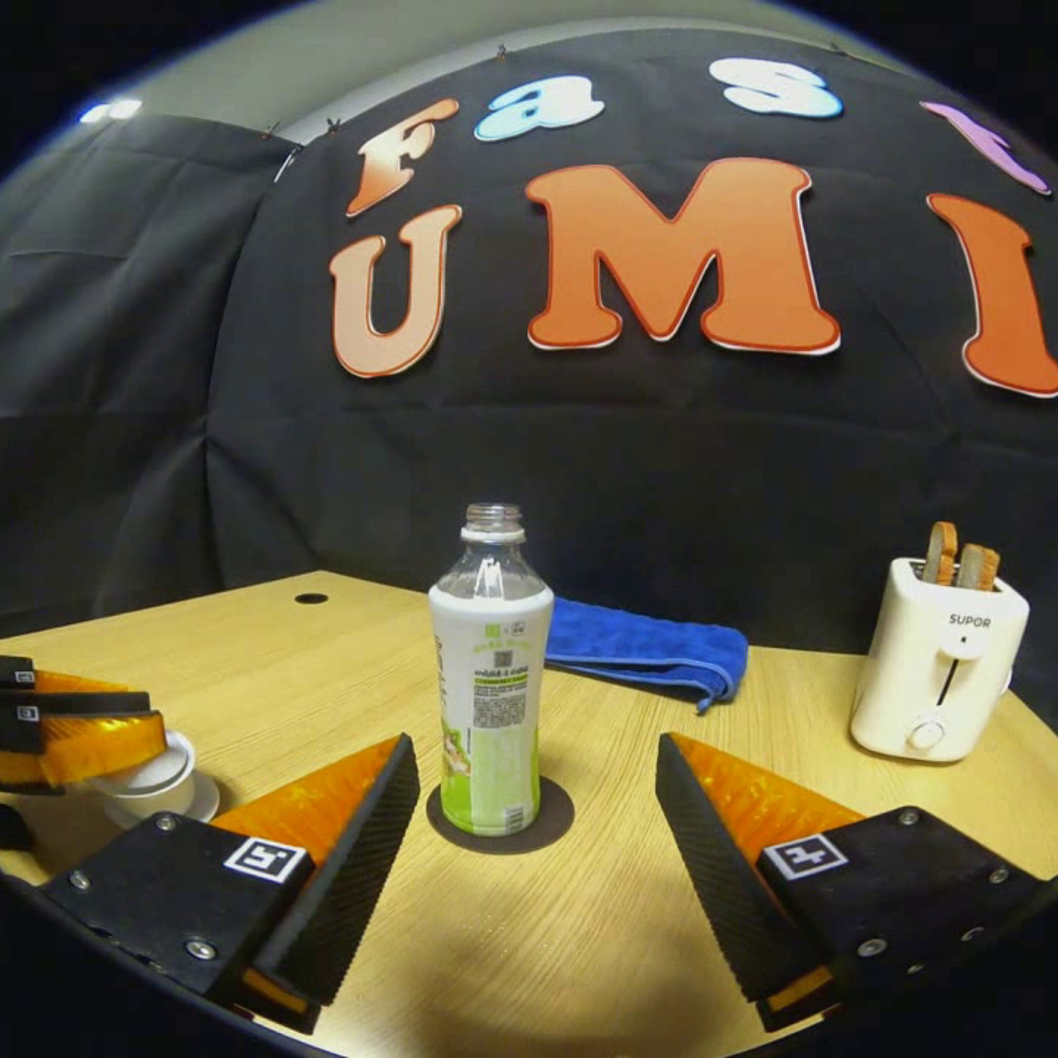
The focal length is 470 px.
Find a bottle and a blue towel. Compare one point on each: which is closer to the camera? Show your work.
Bottle: at (491, 600), depth ≈ 19.9 cm
Blue towel: at (616, 644), depth ≈ 48.1 cm
Comparison: 19.9 < 48.1
Closer: bottle
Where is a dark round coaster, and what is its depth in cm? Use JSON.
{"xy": [550, 825], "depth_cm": 24.4}
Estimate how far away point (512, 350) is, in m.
0.541
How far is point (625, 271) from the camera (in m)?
0.442
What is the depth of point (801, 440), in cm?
41.0
